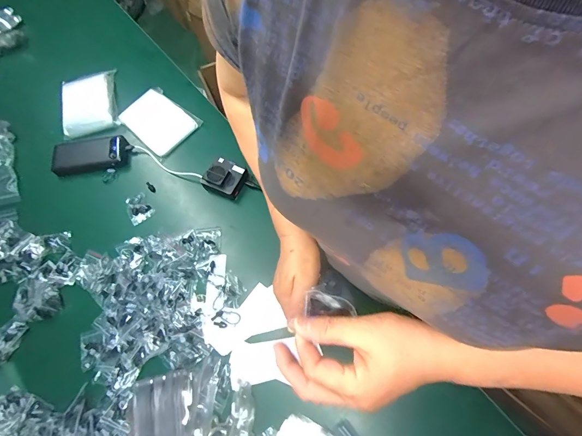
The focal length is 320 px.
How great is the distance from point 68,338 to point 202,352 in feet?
1.153

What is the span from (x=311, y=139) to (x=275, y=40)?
0.059 meters

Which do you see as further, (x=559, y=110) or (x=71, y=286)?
(x=71, y=286)

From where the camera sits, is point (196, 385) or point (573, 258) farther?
point (196, 385)

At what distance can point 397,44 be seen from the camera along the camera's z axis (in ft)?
0.456

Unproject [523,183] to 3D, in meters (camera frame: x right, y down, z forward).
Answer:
(0.101, -0.015, 0.139)

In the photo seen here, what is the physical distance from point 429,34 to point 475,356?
0.791 feet

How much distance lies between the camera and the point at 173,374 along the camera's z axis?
53.0cm

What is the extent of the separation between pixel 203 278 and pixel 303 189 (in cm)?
44.8

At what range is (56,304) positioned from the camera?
1.995 feet

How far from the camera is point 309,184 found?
223 mm

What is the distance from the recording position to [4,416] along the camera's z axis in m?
0.540

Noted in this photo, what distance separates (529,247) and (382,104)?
3.89 inches

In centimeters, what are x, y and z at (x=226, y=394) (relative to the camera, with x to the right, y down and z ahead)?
(-11.0, 29.8, 54.1)

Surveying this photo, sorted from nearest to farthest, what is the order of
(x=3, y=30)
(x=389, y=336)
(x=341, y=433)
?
(x=389, y=336) → (x=341, y=433) → (x=3, y=30)

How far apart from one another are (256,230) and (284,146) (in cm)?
44.4

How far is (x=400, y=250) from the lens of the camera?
0.680ft

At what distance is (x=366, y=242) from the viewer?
222mm

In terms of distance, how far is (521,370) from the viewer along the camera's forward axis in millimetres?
255

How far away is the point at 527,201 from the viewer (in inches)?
5.61

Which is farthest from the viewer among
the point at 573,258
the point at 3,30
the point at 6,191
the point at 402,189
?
the point at 3,30

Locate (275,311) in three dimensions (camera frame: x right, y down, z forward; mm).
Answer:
(-28, 173, 593)
